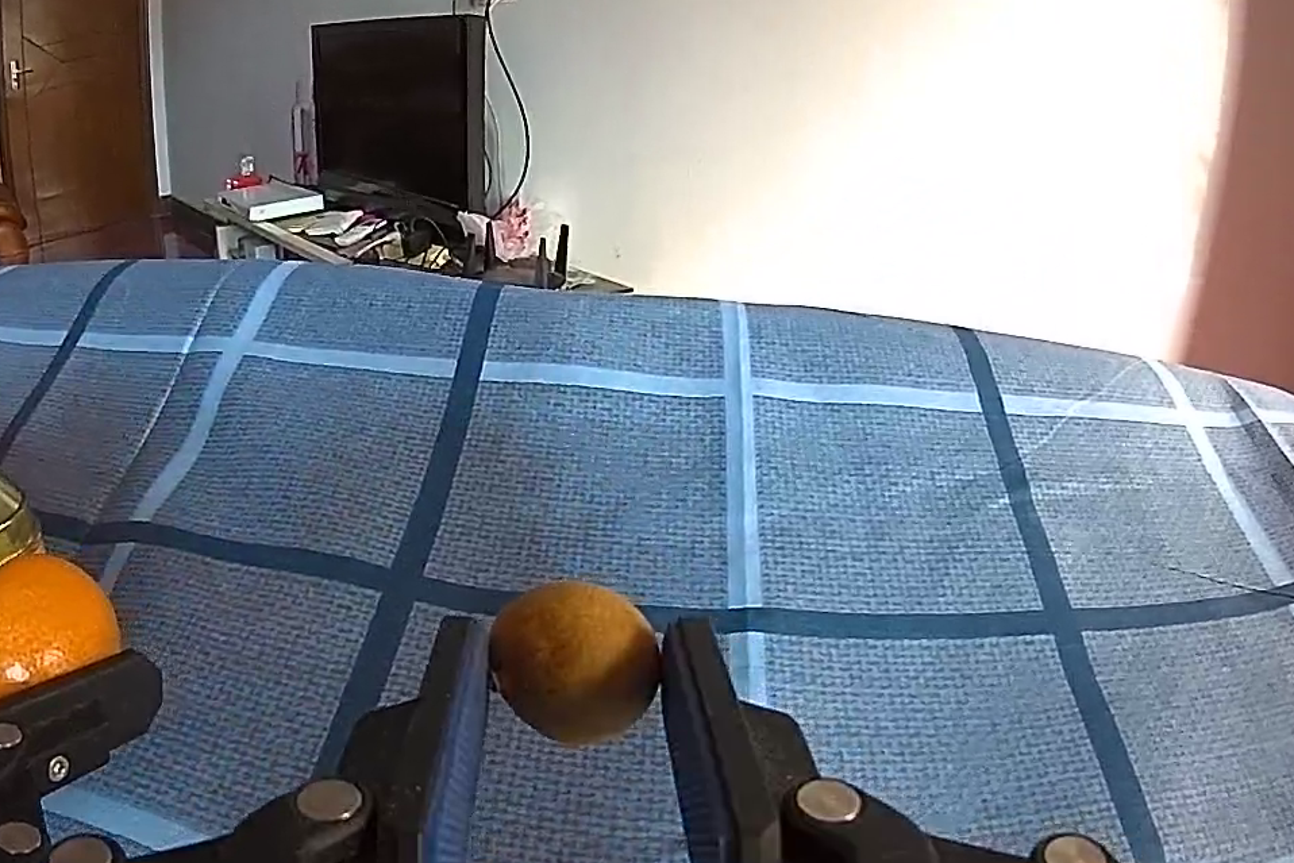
Q: Suppose we store range-from-camera for the orange near 35,630 and the television. Which gets the maximum of the two ranges, the television or the orange near 35,630?
A: the television
Q: With two side-by-side cameras at this spot, which would have the bigger pixel offset between views: the television or the orange near 35,630?
A: the orange
Q: If a caption for this image read 'the orange near 35,630 is on the right, the small brown fruit near 576,663 is on the left', would the caption contain an error?
A: yes
Q: After rotating the photo 90 degrees counterclockwise, is the small brown fruit near 576,663 lower or higher than the orange near 35,630?
A: higher
Q: Suppose the image were accidentally flipped left-to-right. On which side of centre would the television then be, right or left?
A: right
Q: With sorted(objs, key=lambda o: -o.x), would the television appear after or before a detection at the image's centre column?
A: after
